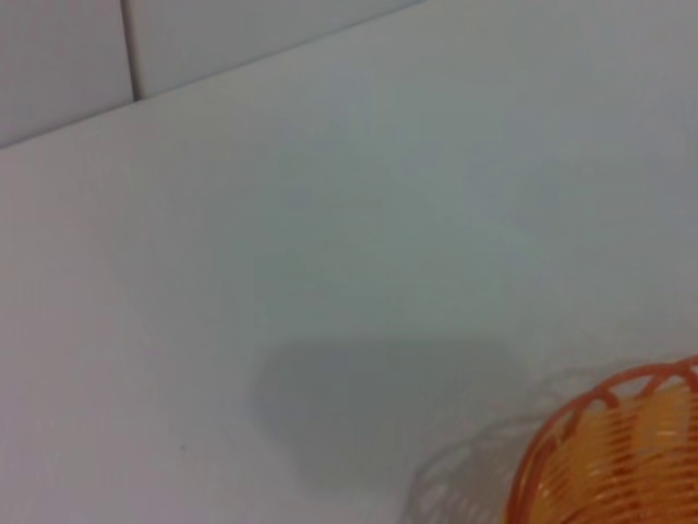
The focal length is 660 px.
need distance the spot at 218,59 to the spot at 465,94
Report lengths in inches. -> 5.2 in.
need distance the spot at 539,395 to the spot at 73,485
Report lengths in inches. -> 6.6 in.
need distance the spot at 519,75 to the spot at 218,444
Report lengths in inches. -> 10.6 in.
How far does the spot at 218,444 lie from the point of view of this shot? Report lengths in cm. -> 23.1 cm.
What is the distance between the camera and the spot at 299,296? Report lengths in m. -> 0.272 m.
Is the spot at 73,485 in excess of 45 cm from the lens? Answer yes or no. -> No.
